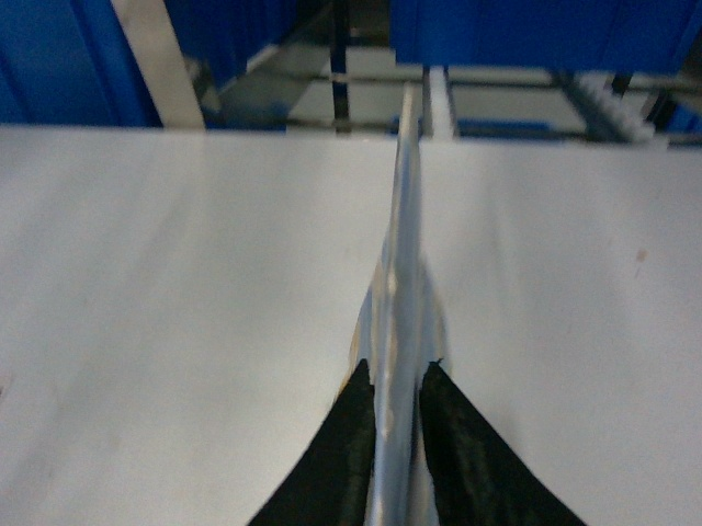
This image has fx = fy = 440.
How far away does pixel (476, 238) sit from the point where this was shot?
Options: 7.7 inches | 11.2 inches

11.2 inches

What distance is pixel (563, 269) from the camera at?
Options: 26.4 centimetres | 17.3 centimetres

26.4 centimetres

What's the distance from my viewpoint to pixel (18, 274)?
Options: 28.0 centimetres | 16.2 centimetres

28.0 centimetres

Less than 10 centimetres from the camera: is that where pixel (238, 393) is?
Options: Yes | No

No

